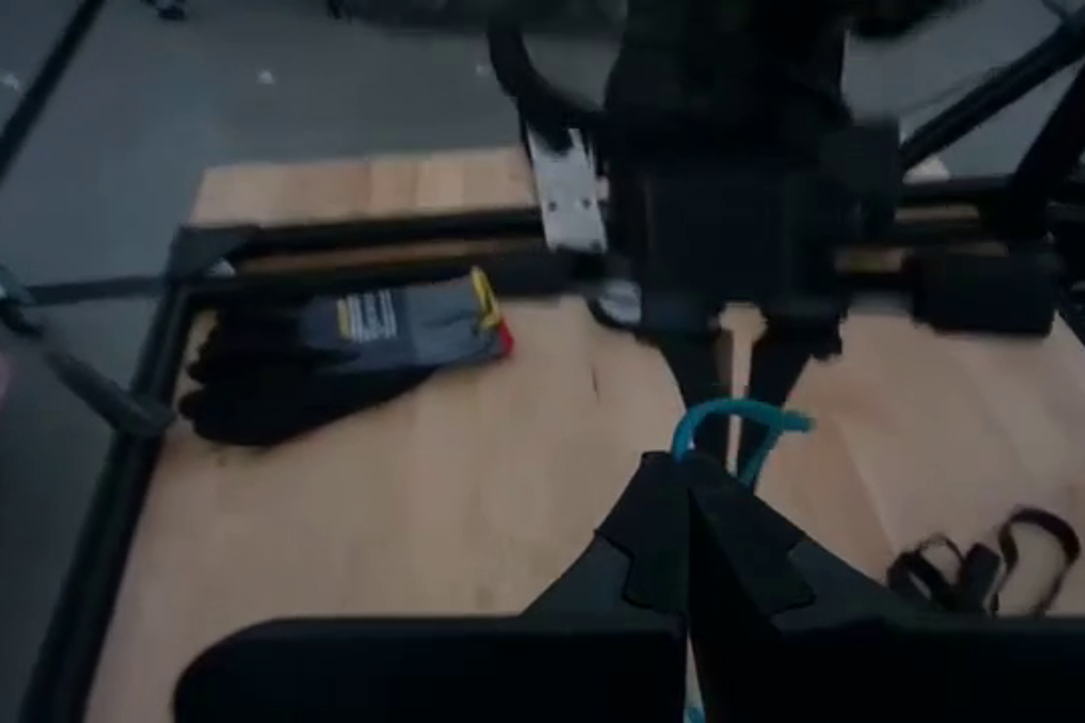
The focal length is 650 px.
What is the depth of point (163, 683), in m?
0.350
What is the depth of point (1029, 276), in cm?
19.1
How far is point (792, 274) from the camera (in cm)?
16.7
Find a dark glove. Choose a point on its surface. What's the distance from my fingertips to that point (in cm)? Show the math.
Where the fingertips would meet: pixel (689, 481), depth: about 11.0 cm
Dark glove: pixel (306, 360), depth: about 46.2 cm
Forward = object depth - fingertip depth = 46.2 - 11.0 = 35.2 cm
Right of the fingertips: about -24.0 cm
Down from the fingertips: about -2.4 cm
Distance = sqrt(forward^2 + right^2 + down^2) = sqrt(35.2^2 + (-24.0)^2 + (-2.4)^2) = 42.7 cm
